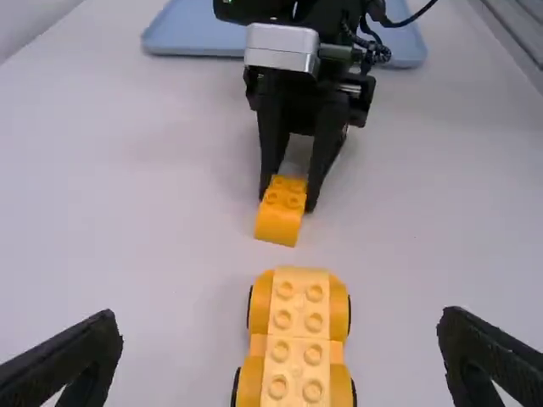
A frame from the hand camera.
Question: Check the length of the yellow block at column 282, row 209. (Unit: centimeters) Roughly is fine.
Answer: ~5 centimetres

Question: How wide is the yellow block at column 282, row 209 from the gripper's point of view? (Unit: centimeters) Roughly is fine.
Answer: ~3 centimetres

